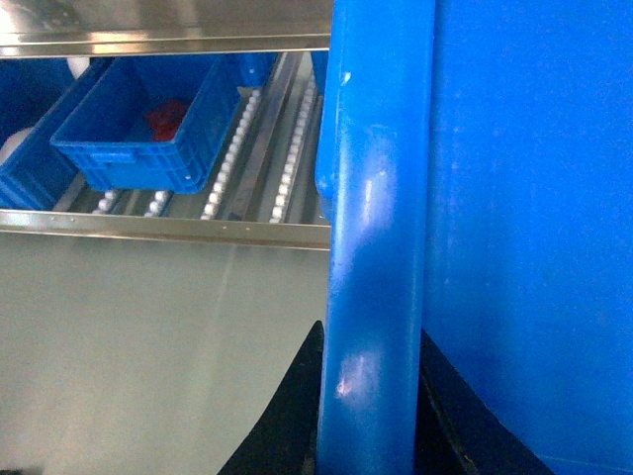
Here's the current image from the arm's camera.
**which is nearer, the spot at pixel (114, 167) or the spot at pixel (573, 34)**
spot at pixel (573, 34)

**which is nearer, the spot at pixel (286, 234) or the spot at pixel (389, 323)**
spot at pixel (389, 323)

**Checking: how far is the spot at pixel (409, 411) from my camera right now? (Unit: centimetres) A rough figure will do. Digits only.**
7

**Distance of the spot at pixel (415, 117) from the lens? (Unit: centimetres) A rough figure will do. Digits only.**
7

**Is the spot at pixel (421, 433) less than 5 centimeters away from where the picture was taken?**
no

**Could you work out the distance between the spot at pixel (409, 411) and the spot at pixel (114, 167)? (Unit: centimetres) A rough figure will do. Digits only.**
104

